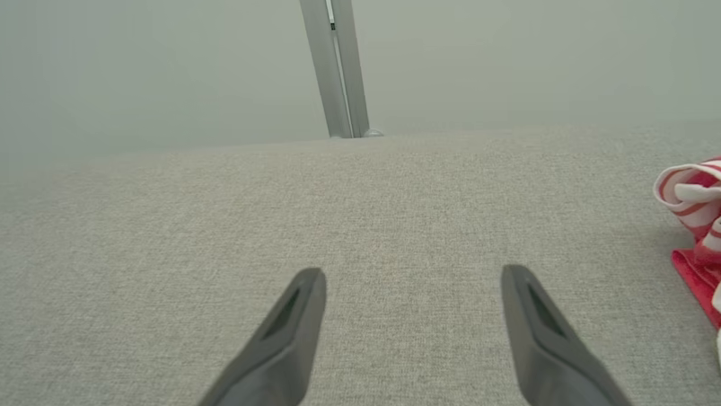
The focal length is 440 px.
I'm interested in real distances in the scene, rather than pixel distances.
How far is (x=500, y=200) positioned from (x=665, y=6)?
54.0 centimetres

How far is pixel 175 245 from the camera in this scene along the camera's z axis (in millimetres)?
308

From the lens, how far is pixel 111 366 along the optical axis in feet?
0.738

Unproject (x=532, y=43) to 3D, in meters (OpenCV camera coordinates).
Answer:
(0.261, -0.241, 0.674)

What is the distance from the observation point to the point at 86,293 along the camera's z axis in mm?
278

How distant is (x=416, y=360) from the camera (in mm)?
200

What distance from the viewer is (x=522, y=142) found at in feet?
1.289

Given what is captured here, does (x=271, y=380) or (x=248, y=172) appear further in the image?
(x=248, y=172)

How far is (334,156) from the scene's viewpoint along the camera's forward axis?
1.358 ft

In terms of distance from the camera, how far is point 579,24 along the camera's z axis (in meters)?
0.650

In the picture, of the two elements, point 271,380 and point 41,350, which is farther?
point 41,350

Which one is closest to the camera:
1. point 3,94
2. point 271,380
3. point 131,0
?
point 271,380

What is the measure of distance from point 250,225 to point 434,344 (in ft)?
0.535

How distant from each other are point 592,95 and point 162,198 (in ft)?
2.112

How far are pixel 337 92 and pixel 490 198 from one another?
0.508 m

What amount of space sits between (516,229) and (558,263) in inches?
1.49

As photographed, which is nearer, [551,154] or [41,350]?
[41,350]

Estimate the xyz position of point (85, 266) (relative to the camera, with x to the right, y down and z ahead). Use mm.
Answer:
(-182, 43, 304)

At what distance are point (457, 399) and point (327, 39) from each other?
25.29 inches

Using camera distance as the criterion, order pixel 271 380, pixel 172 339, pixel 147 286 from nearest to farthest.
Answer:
1. pixel 271 380
2. pixel 172 339
3. pixel 147 286

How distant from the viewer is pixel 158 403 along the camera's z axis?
7.95 inches

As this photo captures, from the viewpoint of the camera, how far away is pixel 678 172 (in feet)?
0.696

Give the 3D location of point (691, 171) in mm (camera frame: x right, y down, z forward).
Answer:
(161, -16, 204)
